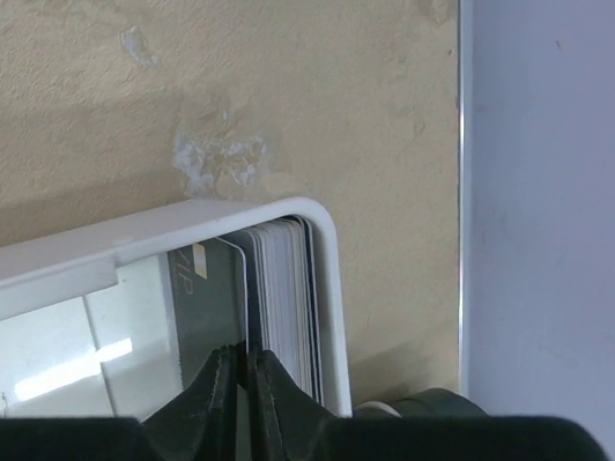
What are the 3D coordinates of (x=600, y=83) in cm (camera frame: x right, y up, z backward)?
(14.6, 7.4, -27.2)

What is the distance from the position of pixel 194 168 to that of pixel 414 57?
12.7 cm

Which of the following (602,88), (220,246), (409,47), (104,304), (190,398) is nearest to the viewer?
(190,398)

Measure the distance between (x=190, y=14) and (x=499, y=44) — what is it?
0.673 feet

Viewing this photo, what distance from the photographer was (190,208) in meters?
0.17

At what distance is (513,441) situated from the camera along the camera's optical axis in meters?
0.03

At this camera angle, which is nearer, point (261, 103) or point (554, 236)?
point (261, 103)

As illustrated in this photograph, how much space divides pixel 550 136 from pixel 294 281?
212mm

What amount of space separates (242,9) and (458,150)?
145mm

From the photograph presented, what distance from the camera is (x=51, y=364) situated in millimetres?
165

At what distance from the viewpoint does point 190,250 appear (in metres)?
0.17

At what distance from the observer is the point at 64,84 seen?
15.7cm

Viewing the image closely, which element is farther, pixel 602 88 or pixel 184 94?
pixel 602 88

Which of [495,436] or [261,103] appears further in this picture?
[261,103]

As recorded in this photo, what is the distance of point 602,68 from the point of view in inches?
10.62

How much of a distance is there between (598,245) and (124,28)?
262mm

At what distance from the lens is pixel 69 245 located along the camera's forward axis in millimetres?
139

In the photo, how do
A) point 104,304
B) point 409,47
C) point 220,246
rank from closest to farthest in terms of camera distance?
point 220,246, point 104,304, point 409,47

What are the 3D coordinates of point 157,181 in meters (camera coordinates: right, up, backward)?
(-0.056, 0.018, -0.182)

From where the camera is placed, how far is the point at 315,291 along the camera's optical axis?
15.6cm

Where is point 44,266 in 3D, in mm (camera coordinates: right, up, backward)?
(-67, -9, -120)

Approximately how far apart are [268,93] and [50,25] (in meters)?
0.09

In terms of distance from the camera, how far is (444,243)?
0.29 metres
